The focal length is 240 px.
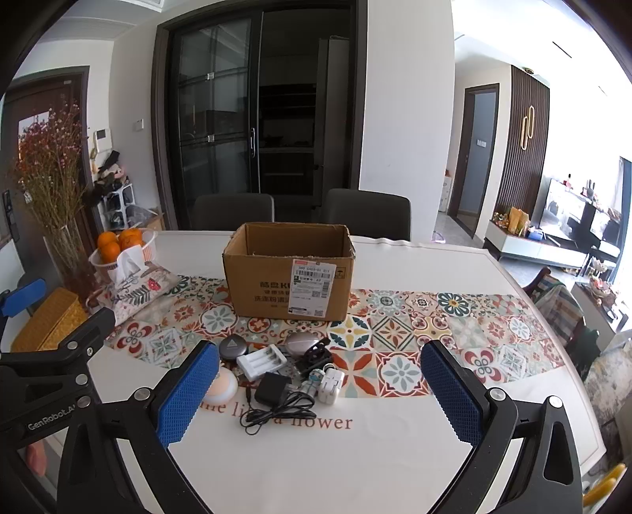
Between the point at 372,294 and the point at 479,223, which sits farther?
the point at 479,223

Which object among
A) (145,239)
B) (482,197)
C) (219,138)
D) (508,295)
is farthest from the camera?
(482,197)

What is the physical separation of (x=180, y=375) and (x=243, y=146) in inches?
70.98

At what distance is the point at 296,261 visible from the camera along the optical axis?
0.420 m

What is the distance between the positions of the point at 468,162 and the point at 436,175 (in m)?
2.414

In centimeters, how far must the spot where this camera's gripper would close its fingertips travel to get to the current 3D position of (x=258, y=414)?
26.1

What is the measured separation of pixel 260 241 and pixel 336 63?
1590mm

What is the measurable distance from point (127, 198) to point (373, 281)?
2.117m

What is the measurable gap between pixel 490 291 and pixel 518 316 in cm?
12.1

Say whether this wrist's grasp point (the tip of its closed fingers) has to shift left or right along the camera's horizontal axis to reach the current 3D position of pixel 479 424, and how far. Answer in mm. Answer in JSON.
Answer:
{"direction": "right", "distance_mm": 50}

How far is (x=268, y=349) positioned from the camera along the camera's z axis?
1.374ft

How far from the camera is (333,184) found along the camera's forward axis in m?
1.776

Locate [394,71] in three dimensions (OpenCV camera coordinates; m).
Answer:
(0.473, -1.261, 1.090)

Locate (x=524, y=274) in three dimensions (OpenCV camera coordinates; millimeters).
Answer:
(2315, 25, 2032)

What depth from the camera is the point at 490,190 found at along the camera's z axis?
2272 millimetres

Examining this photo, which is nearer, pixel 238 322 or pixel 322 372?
pixel 322 372

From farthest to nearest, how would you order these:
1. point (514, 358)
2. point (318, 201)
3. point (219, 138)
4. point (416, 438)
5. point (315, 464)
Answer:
1. point (318, 201)
2. point (219, 138)
3. point (514, 358)
4. point (416, 438)
5. point (315, 464)

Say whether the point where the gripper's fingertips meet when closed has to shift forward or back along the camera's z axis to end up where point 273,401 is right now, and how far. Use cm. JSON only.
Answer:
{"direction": "forward", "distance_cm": 18.9}

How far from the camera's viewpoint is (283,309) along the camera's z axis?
0.481 meters

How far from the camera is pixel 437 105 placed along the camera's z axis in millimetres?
1183

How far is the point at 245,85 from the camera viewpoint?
1.270 meters

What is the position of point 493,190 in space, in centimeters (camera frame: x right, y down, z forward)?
(204.9, -95.8, 220.7)

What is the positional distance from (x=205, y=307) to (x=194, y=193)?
1.621 m

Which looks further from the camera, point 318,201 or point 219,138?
point 318,201

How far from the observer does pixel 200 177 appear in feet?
5.474

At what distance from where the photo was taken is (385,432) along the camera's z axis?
0.980 ft

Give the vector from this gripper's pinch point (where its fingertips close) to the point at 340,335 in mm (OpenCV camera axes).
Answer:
(40, 88, 341)
